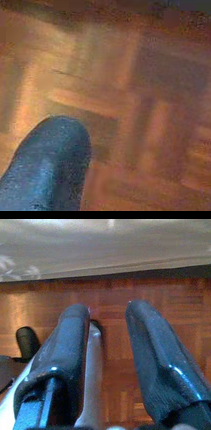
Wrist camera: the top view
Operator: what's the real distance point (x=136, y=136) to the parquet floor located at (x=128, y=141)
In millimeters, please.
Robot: 16 mm
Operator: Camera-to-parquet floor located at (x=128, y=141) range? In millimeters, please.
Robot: 665 mm
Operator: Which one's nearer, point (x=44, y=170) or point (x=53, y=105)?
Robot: point (x=44, y=170)
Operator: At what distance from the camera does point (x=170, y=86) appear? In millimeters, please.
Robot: 652 mm
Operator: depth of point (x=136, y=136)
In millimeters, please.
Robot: 663 mm
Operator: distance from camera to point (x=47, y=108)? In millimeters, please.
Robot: 684 mm
